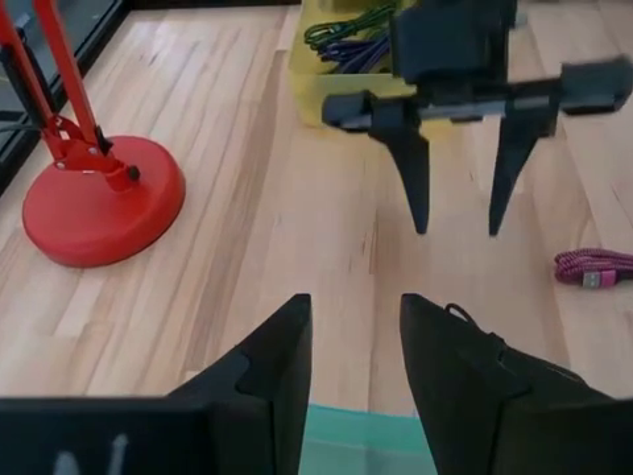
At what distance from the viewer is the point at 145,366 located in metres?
0.32

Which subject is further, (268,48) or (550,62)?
(268,48)

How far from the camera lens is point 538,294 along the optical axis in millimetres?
328

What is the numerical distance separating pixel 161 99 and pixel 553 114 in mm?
436

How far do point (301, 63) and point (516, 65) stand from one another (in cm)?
25.3

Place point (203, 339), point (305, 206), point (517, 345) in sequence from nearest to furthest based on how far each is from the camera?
point (517, 345)
point (203, 339)
point (305, 206)

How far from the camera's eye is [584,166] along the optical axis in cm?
39.9

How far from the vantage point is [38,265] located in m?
0.39

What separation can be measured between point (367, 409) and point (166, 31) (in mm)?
582

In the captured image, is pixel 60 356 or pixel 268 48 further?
pixel 268 48

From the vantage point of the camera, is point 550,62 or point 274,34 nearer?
point 550,62

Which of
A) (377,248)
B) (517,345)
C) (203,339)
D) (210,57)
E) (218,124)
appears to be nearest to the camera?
(517,345)

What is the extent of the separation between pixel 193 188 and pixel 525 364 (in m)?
0.40

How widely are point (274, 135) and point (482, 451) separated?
1.403ft

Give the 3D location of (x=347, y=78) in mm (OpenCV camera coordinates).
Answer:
(30, -152, 408)

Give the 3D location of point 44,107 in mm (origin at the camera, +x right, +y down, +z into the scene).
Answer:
(-206, -98, 323)

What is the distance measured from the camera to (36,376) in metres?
0.32

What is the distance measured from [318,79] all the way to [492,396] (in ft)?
1.30

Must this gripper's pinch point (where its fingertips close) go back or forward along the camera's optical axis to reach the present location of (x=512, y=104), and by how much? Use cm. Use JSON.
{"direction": "forward", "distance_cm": 14.1}

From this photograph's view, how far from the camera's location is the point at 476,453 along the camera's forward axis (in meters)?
0.07

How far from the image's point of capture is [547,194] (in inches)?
15.12

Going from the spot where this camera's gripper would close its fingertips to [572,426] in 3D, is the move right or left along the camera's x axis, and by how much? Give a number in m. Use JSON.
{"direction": "right", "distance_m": 0.016}

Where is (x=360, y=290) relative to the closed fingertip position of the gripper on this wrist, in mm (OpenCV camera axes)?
(24, 23, 234)

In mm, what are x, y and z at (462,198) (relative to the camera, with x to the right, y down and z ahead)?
(133, -36, 389)

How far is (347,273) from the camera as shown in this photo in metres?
0.35

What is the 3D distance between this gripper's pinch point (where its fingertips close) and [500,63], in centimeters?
20.6

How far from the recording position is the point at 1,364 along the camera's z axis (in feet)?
1.09
